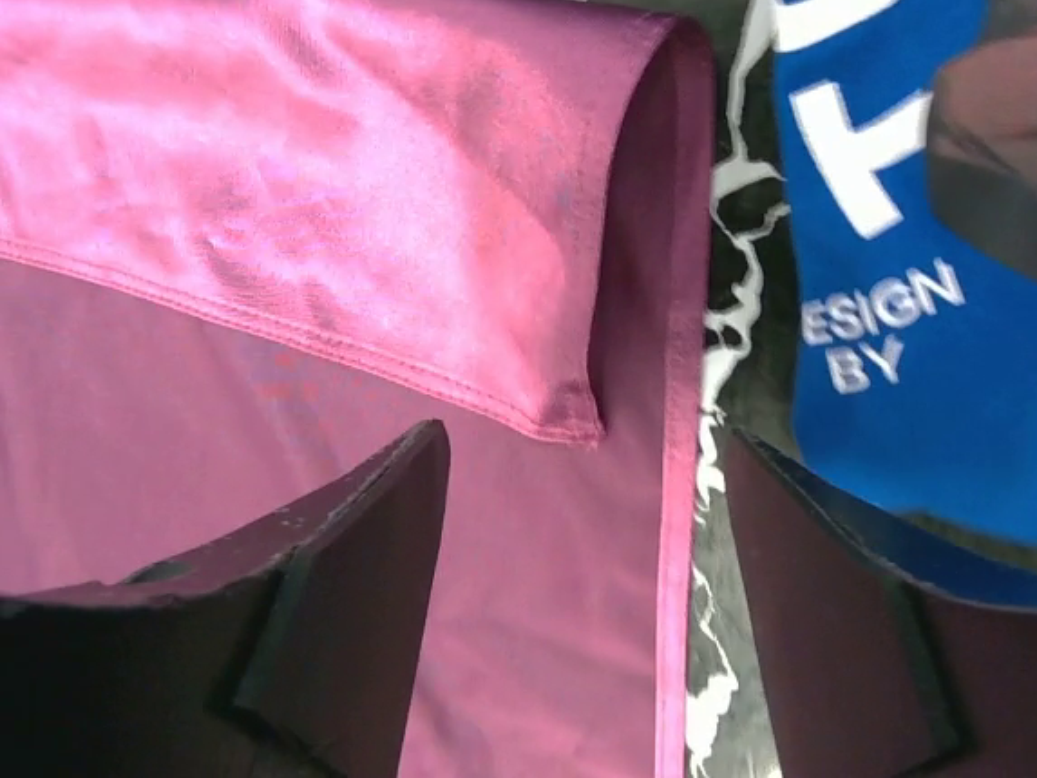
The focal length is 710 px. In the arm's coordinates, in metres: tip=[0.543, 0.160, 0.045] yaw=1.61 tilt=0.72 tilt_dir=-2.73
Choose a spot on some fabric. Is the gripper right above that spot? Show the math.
Fabric: at (967, 85)
Going straight down, the gripper lands at: (616, 405)
Gap right in the picture ≈ 0.067 m
Gap up in the picture ≈ 0.067 m
Picture right, in the arm's axes = (cos(yaw), sin(yaw)) = (cos(1.61), sin(1.61)) = (-0.039, 0.999)
Picture up, in the arm's axes = (-sin(yaw), cos(yaw)) = (-0.999, -0.039)
Move = gap right × picture right + gap up × picture up = 0.067 × (-0.039, 0.999) + 0.067 × (-0.999, -0.039) = (-0.070, 0.064) m
New position = tip + move = (0.543, 0.160) + (-0.070, 0.064) = (0.473, 0.224) m
Length of the move = √((-0.070)² + 0.064²) = 0.095 m
Lined up (within 0.02 m)? 0.095 ≥ 0.02, so no
